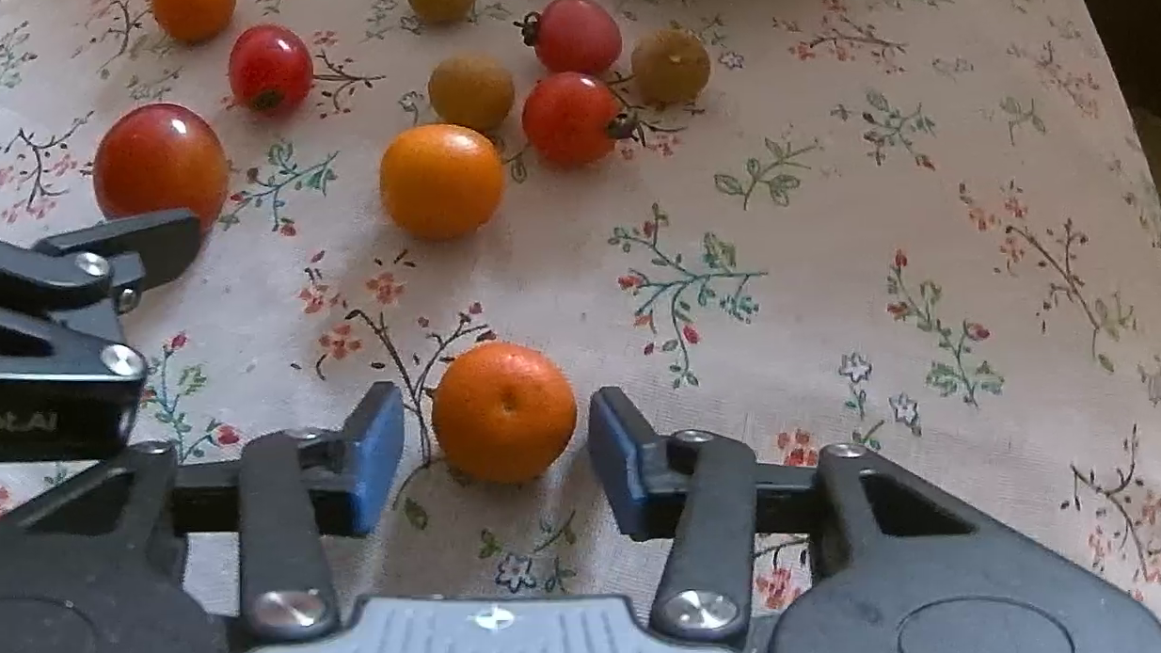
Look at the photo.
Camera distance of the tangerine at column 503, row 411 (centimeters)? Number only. 14.6
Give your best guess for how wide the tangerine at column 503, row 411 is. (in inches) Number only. 1.3
